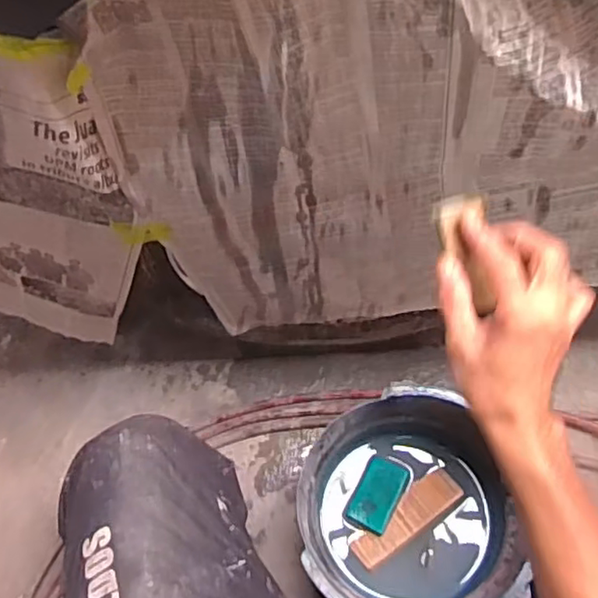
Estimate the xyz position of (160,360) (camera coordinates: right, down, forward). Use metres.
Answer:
(-0.232, 0.102, 1.042)

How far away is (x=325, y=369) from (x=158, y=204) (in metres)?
0.486

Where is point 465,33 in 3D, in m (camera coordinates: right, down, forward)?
(0.117, -0.187, 0.438)

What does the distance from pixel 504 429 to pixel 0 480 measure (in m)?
0.811

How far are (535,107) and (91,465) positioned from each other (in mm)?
562

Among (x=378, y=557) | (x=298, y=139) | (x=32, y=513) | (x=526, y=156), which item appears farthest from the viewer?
(x=32, y=513)

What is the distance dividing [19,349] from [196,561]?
0.601 m

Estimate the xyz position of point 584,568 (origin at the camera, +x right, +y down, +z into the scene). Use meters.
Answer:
(0.195, 0.184, 0.425)

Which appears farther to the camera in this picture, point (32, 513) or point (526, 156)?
point (32, 513)

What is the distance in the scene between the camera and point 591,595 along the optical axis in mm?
420

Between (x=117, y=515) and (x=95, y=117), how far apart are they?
1.260 feet

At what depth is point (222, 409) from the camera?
0.987 meters

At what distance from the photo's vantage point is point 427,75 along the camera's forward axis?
48.3 cm

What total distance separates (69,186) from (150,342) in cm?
48.9

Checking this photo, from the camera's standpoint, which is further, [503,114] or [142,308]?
[142,308]

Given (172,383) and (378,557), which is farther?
(172,383)

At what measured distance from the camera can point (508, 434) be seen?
1.488ft

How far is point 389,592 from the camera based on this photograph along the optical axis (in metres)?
0.768

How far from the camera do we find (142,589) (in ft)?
1.898

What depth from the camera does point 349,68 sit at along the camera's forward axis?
1.582 feet

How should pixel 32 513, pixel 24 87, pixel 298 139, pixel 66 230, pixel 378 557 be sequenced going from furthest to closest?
pixel 32 513, pixel 378 557, pixel 66 230, pixel 298 139, pixel 24 87

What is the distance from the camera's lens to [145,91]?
51.8 centimetres

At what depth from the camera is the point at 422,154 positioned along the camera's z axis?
1.968 feet
